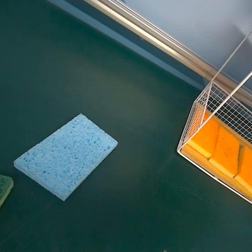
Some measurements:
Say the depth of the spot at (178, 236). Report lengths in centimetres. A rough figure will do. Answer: roughly 29 cm
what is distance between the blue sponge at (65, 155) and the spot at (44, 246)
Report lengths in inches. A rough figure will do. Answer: roughly 4 in
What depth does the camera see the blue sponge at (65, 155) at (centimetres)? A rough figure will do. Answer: roughly 31 cm
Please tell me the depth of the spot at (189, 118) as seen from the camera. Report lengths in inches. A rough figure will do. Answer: roughly 18 in
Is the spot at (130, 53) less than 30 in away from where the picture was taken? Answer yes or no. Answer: yes
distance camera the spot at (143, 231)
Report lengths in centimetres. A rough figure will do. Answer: roughly 29 cm
